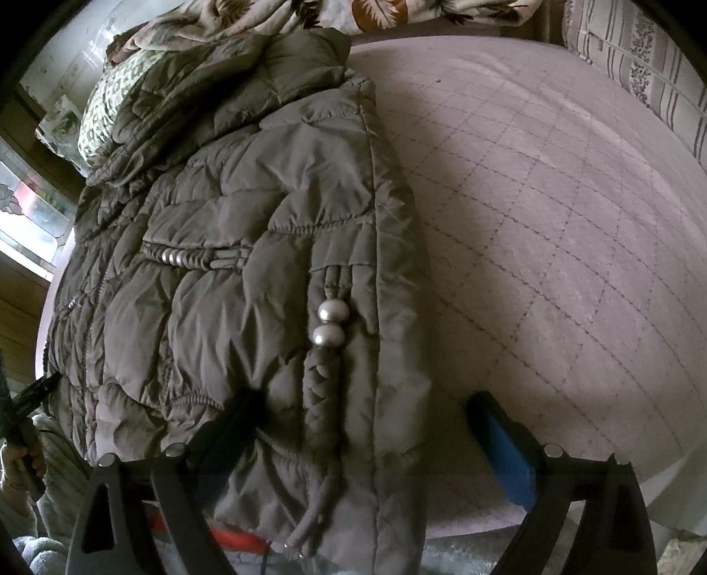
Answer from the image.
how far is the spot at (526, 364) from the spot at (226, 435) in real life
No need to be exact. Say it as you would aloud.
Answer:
twelve centimetres
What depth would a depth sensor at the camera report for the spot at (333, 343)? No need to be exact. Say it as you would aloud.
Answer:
nine centimetres
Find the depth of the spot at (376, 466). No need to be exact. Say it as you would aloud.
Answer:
seven centimetres
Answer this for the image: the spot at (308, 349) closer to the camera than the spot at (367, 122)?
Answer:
yes
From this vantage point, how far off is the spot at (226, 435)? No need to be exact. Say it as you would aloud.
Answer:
seven centimetres
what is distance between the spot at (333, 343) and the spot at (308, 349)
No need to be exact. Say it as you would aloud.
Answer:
one centimetre
